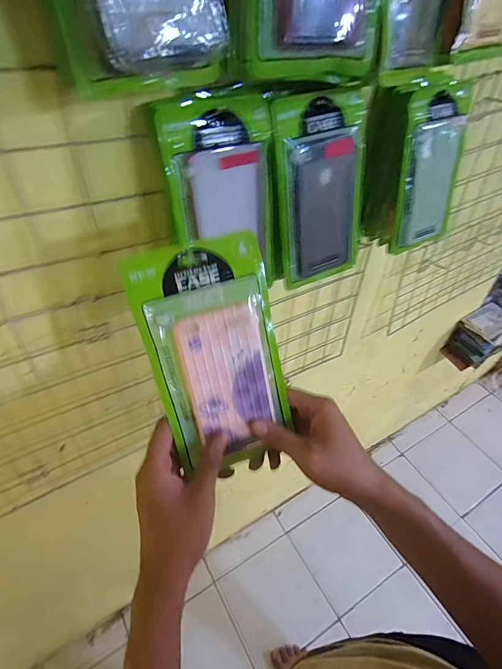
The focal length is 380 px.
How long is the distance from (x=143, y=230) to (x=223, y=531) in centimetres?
122.9

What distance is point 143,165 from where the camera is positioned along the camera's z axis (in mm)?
396

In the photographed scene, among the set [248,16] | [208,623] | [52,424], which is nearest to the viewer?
[248,16]

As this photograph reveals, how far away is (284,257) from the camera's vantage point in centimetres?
46.5

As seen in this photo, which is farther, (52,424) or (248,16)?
(52,424)

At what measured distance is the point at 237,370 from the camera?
33.8 cm

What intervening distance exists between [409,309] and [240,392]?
0.672 m

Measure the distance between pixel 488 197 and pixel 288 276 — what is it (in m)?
0.572

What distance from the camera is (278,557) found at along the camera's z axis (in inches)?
52.04

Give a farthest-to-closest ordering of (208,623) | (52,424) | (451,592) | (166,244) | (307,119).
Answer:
(208,623), (52,424), (166,244), (307,119), (451,592)

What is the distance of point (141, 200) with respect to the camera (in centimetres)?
41.6

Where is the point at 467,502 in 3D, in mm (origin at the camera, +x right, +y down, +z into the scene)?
(834, 647, 1466)

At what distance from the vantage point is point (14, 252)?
0.387 m

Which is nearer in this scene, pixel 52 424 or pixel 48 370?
pixel 48 370

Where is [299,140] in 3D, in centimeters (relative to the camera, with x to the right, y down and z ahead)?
(5.0, -20.1, 39.3)

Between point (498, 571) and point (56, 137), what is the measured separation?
0.555 metres

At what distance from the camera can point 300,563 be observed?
130.7 centimetres

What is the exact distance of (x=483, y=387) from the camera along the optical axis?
5.891 feet

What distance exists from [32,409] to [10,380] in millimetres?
71

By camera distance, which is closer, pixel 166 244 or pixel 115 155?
pixel 115 155

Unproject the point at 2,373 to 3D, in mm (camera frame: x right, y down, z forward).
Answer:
(-304, 48, 467)

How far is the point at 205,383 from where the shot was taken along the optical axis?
0.333 m

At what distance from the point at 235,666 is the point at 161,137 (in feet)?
4.583
